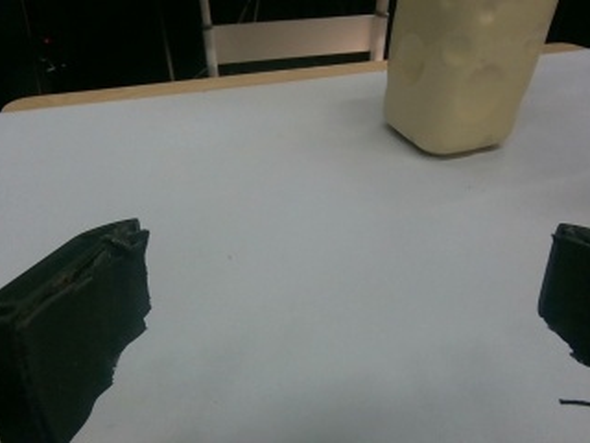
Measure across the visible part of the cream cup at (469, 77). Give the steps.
Real size: about 9.9 cm
Edges: (388, 77), (531, 77)
Apparent size = 531 - 388 = 143 px
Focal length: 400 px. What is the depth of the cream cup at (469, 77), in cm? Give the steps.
Distance = focal length * real size / apparent size = 400 * 9.9 / 143 = 27.7 cm
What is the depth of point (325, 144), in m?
0.314
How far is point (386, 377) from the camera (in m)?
0.160
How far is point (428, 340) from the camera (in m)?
0.174
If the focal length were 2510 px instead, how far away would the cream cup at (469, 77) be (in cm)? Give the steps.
Distance = focal length * real size / apparent size = 2510 * 9.9 / 143 = 173.8 cm
